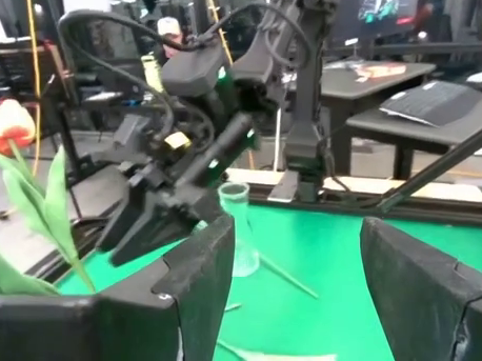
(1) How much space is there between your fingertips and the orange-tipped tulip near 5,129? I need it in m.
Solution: 0.295
